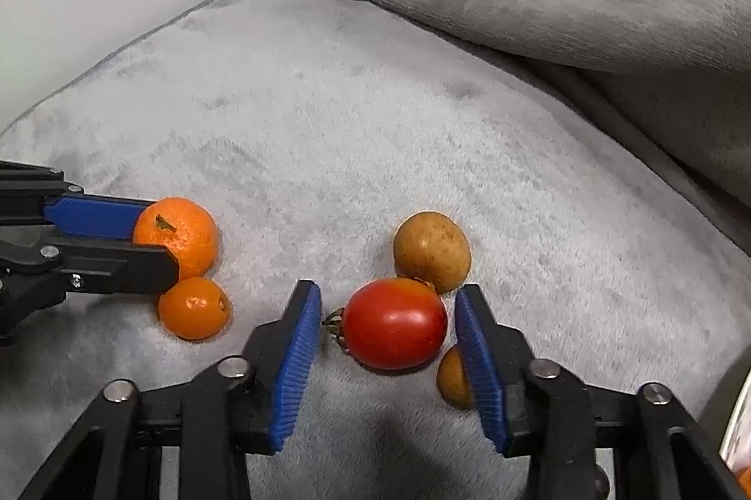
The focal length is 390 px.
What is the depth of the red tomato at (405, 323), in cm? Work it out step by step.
Physical span: about 3.3 cm
Opposite edges: (341, 323), (447, 323)
Span in pixels = 447 - 341 = 106 px
Depth = focal length * physical span / span in pixels = 390 * 3.3 / 106 = 12.1 cm
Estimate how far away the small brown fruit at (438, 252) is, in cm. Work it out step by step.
Physical span: about 2.9 cm
Opposite edges: (396, 232), (470, 267)
Span in pixels = sqrt((470 - 396)^2 + (267 - 232)^2) = 82 px
Depth = focal length * physical span / span in pixels = 390 * 2.9 / 82 = 13.8 cm
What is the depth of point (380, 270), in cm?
15.0
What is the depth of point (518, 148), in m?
0.18
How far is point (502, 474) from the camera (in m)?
0.10
